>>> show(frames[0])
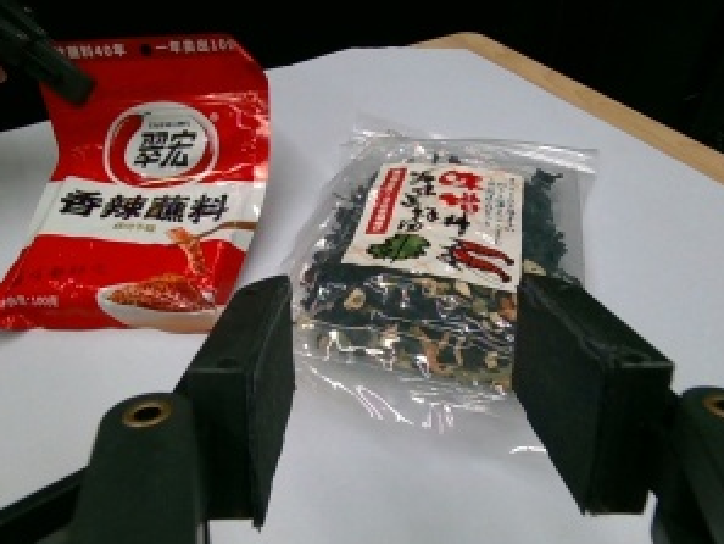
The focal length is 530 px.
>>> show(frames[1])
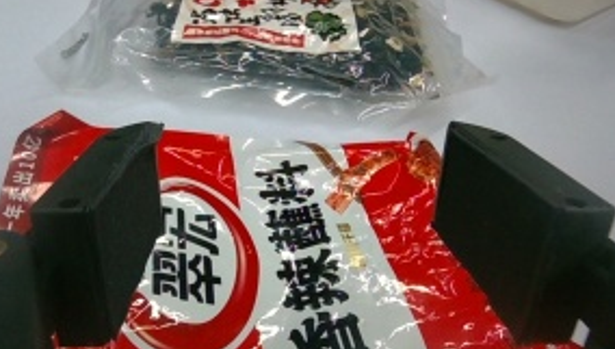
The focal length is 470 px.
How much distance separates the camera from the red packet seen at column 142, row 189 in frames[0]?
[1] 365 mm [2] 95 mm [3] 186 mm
[1] 365 mm
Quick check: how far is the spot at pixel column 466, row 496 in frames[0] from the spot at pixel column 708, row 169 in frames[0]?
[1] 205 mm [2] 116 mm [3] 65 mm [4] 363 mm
[4] 363 mm
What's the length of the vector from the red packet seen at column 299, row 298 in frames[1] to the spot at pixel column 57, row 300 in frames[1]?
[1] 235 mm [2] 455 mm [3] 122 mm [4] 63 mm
[3] 122 mm
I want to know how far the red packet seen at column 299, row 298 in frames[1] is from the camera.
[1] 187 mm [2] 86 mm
[1] 187 mm
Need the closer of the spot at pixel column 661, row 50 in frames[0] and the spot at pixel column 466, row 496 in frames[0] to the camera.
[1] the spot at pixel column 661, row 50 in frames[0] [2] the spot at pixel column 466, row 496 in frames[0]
[2] the spot at pixel column 466, row 496 in frames[0]
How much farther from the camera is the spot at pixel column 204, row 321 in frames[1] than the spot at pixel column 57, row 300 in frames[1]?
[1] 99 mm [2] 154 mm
[1] 99 mm
